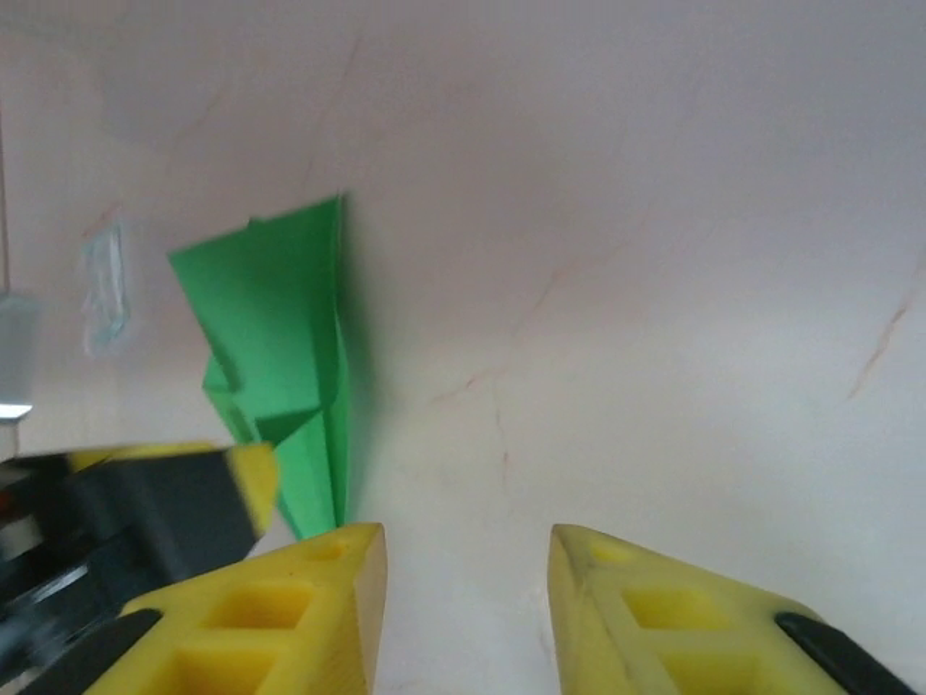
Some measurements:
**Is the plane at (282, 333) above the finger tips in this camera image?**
Yes.

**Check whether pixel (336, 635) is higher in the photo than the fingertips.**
No.

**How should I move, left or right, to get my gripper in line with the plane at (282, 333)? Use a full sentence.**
Relative to the end effector, the plane at (282, 333) falls on the left.

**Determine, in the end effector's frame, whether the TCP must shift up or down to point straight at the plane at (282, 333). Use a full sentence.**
For pointing at the plane at (282, 333), the required vertical shift in the gripper's frame is down.

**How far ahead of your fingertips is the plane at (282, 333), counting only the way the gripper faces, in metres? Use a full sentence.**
The plane at (282, 333) lies ahead of the gripper tips, along the gripper axis, by 0.179 metres.

